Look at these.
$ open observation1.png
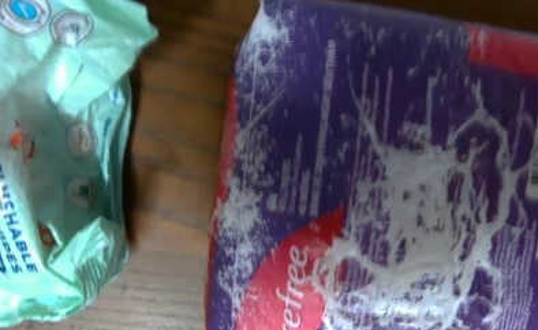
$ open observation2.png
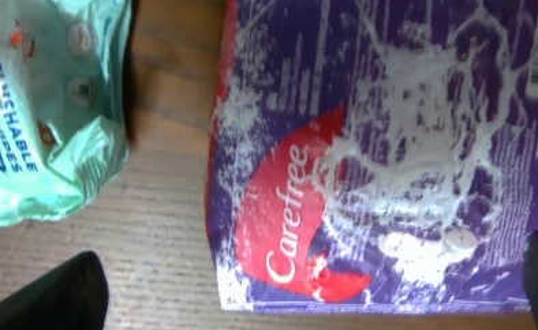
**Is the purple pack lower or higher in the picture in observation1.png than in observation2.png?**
lower

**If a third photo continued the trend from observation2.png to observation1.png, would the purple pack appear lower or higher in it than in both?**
lower

